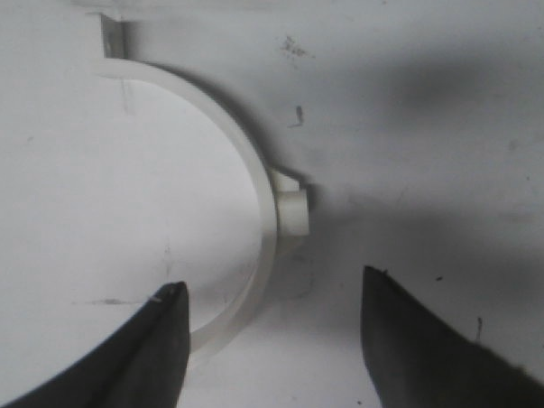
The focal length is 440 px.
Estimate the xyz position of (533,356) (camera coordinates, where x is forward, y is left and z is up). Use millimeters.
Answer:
(192, -111, -64)

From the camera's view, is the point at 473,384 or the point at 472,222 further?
the point at 472,222

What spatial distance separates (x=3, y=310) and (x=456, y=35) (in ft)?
0.717

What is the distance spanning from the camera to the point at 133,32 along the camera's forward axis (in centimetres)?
17.3

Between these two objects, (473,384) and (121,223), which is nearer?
(473,384)

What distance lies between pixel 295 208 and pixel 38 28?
12.4 cm

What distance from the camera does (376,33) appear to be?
17.2cm

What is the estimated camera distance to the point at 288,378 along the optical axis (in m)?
0.196

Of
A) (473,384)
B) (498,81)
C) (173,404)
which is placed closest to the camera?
(473,384)

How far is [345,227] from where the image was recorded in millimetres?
185

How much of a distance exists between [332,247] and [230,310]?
0.051m

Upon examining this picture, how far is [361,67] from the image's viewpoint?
0.174 m

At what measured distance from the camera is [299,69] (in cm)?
17.4

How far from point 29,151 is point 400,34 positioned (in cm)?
15.6

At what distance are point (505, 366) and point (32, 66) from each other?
18.7 cm

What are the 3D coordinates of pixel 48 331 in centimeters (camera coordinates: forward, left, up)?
(19.5, 9.7, -5.5)

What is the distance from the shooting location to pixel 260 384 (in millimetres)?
197

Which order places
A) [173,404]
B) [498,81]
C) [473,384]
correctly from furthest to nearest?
[498,81] → [173,404] → [473,384]

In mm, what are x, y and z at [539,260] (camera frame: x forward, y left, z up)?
(185, -109, -23)

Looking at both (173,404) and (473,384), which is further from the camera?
(173,404)

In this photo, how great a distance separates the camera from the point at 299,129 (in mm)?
178

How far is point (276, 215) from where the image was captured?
0.568ft

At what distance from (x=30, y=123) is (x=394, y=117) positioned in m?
0.147
